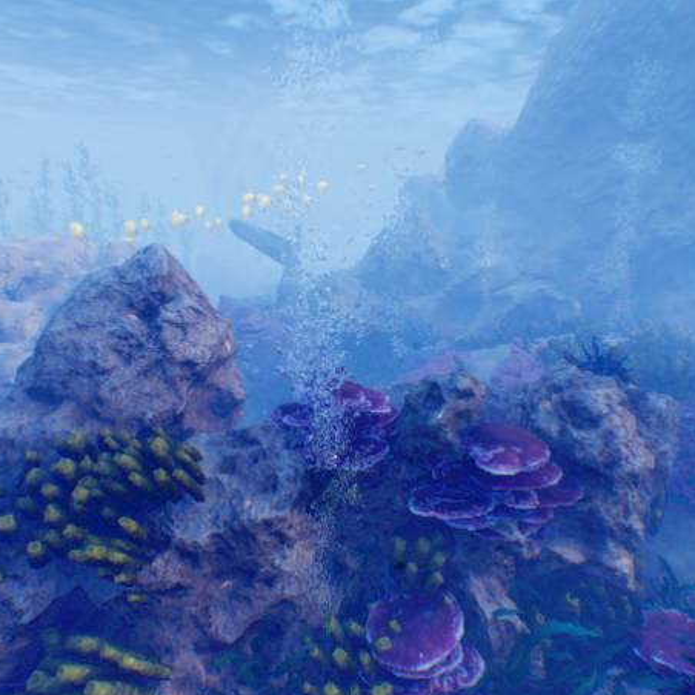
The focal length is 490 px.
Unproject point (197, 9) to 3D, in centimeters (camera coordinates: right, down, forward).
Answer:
(-613, -1380, 1996)

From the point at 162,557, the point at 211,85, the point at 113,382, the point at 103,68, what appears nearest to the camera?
the point at 162,557

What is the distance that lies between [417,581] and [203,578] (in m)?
2.28

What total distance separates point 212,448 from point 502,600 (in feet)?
11.7

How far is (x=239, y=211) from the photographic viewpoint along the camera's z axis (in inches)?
1983

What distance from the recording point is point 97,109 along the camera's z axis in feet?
141

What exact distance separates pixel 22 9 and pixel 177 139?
160 feet

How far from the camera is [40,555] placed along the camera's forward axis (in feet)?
14.8

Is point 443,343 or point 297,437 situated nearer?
point 297,437

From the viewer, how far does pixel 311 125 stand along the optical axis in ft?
175

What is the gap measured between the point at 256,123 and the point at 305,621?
4900cm

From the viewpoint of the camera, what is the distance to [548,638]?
512 cm

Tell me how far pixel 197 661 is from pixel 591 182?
720 inches

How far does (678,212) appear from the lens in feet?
49.7

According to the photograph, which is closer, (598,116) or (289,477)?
(289,477)

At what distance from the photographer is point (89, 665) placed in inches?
176

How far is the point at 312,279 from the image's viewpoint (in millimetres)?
37812

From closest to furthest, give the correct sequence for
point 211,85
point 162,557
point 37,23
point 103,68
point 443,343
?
point 162,557 → point 443,343 → point 37,23 → point 103,68 → point 211,85

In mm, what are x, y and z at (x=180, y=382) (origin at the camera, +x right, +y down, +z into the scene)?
(-2095, 435, 6171)

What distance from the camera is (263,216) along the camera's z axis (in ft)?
154

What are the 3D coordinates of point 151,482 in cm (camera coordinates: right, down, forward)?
(-188, 129, 472)

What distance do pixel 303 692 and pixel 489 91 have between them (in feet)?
132

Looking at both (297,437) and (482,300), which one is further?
(482,300)
